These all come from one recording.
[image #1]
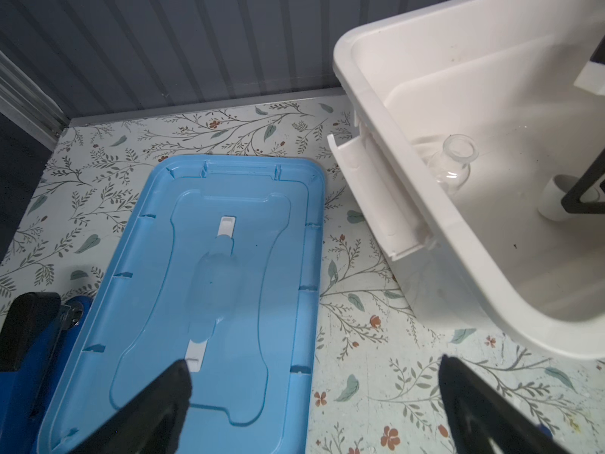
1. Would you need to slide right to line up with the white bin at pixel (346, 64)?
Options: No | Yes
Yes
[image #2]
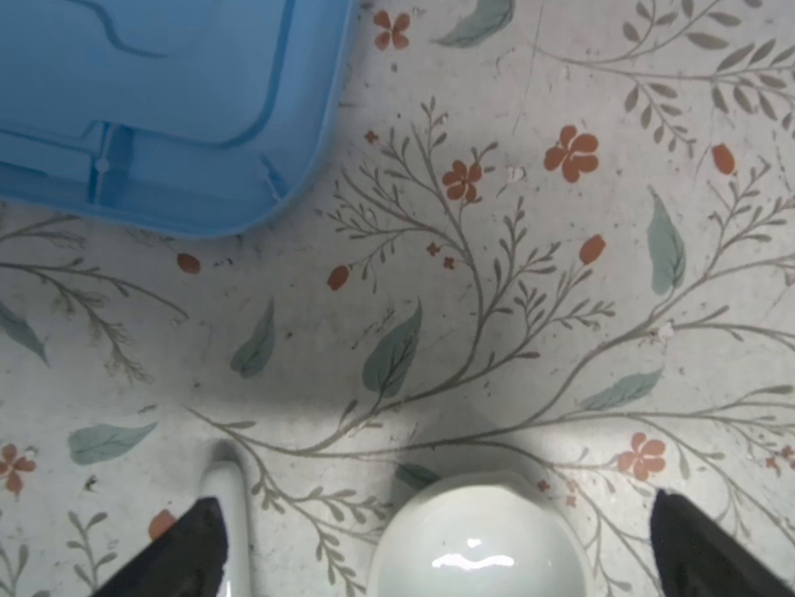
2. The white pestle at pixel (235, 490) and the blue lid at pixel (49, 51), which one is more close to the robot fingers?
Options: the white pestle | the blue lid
the white pestle
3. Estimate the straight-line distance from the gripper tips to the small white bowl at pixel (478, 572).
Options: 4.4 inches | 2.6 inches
2.6 inches
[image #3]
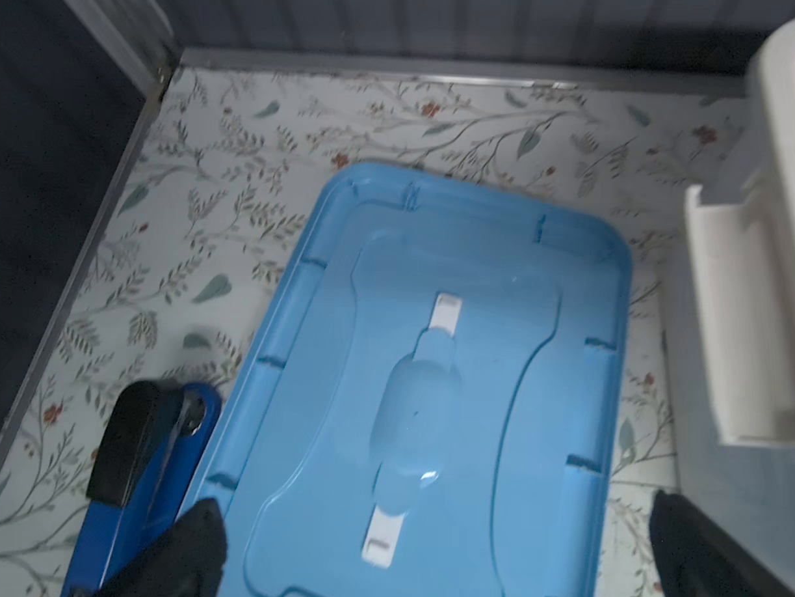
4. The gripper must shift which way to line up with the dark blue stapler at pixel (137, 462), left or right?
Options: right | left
left
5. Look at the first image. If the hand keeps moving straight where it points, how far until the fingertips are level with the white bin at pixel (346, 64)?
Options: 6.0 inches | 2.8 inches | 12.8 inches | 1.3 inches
6.0 inches
